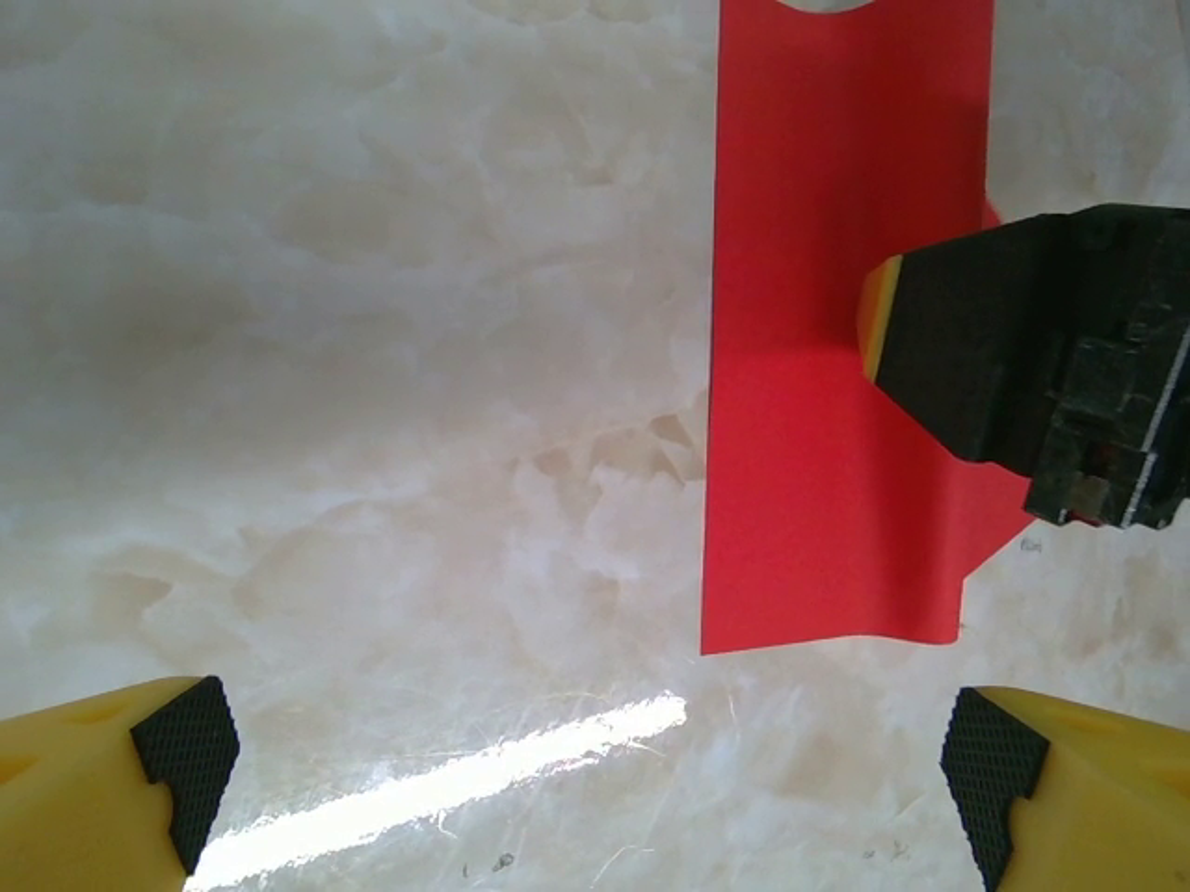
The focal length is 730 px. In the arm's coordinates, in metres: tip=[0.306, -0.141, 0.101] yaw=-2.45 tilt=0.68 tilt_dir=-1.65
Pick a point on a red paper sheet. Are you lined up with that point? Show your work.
Red paper sheet: at (848, 528)
Spot straight below the gripper: (400, 602)
Gap right in the image ≈ 0.147 m
Gap up in the image ≈ 0.011 m
Image right, in the arm's axes = (cos(yaw), sin(yaw)) = (cos(-2.45), sin(-2.45)) = (-0.770, -0.638)
Image up, in the arm's axes = (-sin(yaw), cos(yaw)) = (0.638, -0.770)
Move = gap right × image right + gap up × image up = 0.147 × (-0.770, -0.638) + 0.011 × (0.638, -0.770) = (-0.106, -0.102) m
Goal = tip + move = (0.306, -0.141) + (-0.106, -0.102) = (0.200, -0.243) m
Length of the move = √((-0.106)² + (-0.102)²) = 0.147 m
Lined up (within 0.02 m)? 0.147 ≥ 0.02, so no
